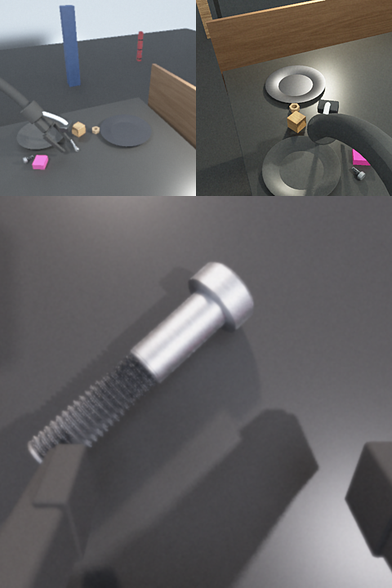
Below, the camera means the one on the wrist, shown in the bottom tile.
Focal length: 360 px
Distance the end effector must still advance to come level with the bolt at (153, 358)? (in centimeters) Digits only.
2.1
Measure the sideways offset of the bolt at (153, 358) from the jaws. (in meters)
left: 0.017
